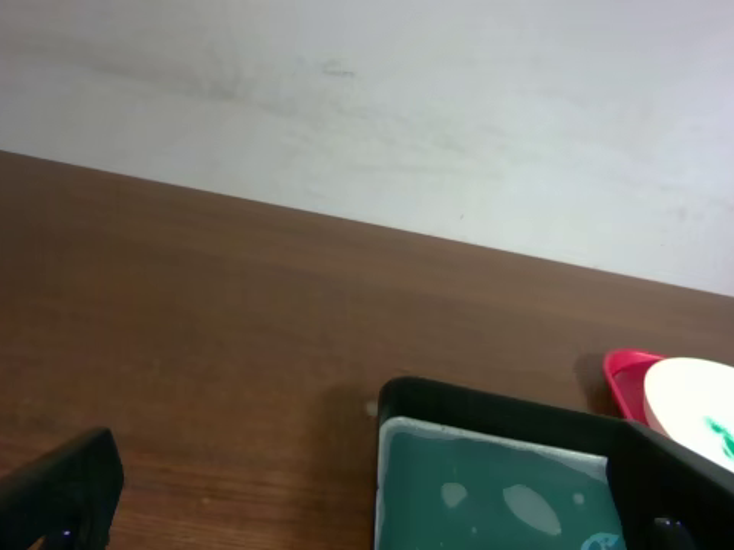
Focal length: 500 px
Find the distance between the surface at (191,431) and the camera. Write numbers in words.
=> Twelve inches.
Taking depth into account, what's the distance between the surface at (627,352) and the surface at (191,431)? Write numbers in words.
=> Fifteen inches.
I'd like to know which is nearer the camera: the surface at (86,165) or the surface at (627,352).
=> The surface at (627,352).
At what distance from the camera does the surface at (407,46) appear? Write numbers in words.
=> Twenty-one inches.
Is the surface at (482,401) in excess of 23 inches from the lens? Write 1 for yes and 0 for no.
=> 0
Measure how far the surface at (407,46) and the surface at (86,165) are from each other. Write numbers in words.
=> Sixteen inches.
